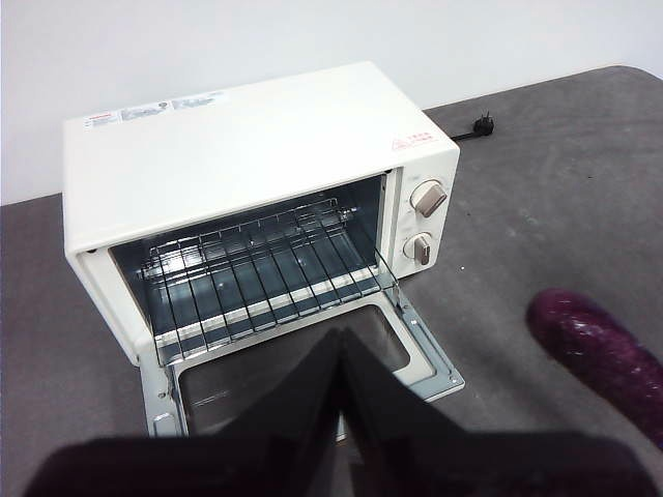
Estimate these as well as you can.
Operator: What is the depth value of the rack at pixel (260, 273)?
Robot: Around 0.581 m
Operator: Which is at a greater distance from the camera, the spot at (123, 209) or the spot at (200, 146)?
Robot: The spot at (200, 146)
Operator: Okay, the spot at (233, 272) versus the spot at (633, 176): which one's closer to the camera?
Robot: The spot at (233, 272)
